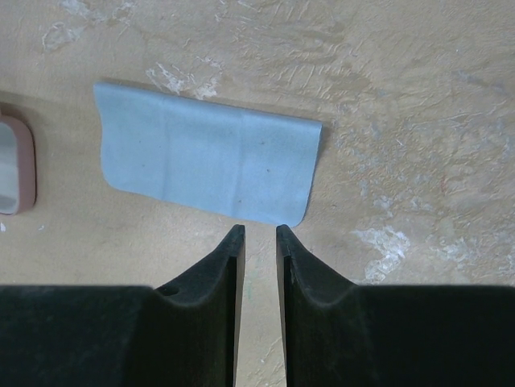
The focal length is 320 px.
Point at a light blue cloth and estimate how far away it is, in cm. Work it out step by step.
Location: (205, 161)
Edges: (189, 206), (209, 103)
Apparent size = √((209 - 189)² + (206 - 103)²) = 105 px
Real size ≈ 6.5 cm
Distance = focal length × real size / apparent size = 320 × 6.5 / 105 = 19.8 cm
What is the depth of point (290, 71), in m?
0.171
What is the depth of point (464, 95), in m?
0.156
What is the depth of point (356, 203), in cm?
18.1
